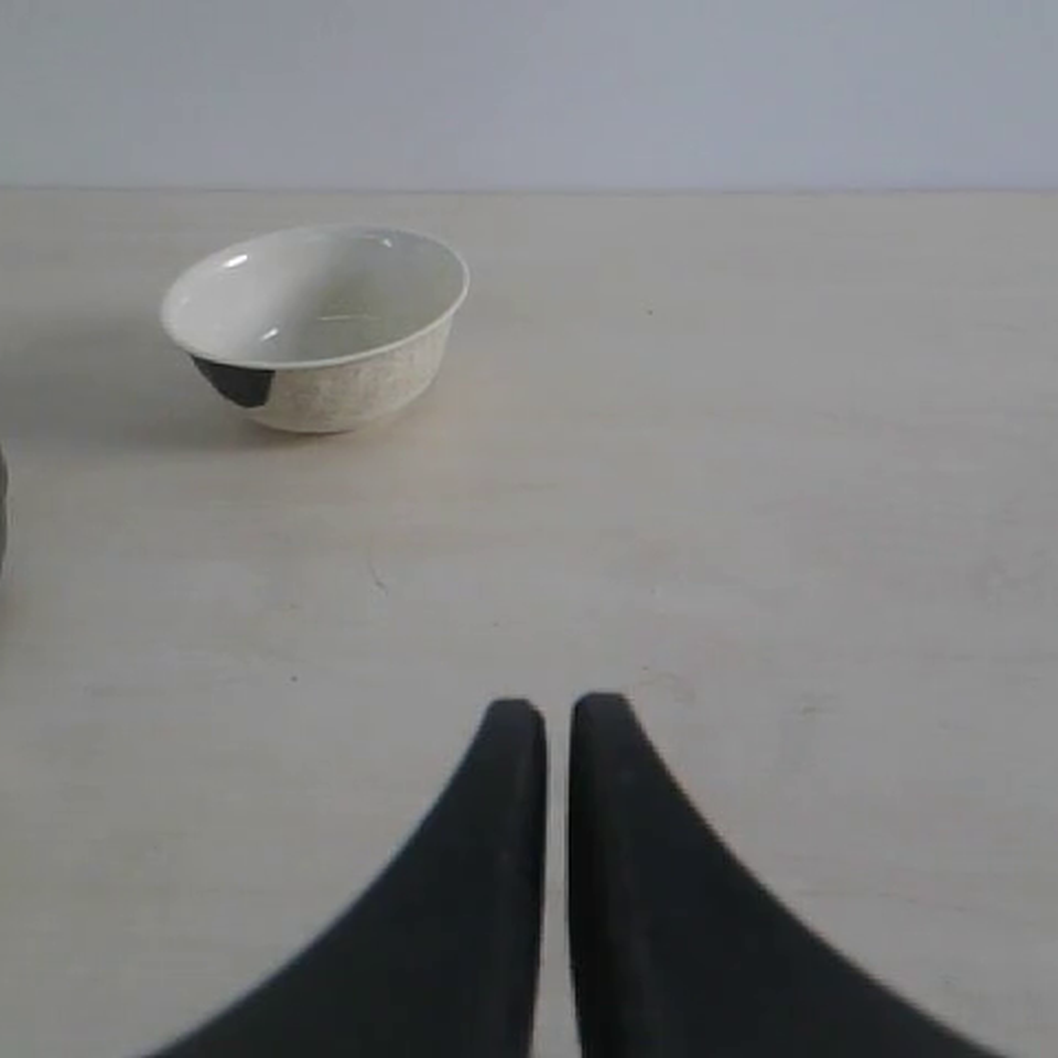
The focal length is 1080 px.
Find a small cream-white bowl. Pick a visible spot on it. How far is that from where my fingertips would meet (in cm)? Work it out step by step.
Where the fingertips would meet: pixel (556, 774), depth ≈ 12.0 cm
Small cream-white bowl: pixel (316, 329), depth ≈ 50.2 cm
Ahead = object depth - fingertip depth = 50.2 - 12.0 = 38.2 cm
Right of the fingertips ≈ -11.3 cm
Down from the fingertips ≈ -10.4 cm
Straight-line distance = √(ahead² + right² + down²) = √(38.2² + (-11.3)² + (-10.4)²) = 41.2 cm
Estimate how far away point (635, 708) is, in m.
0.336
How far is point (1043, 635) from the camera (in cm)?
35.4
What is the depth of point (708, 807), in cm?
30.7
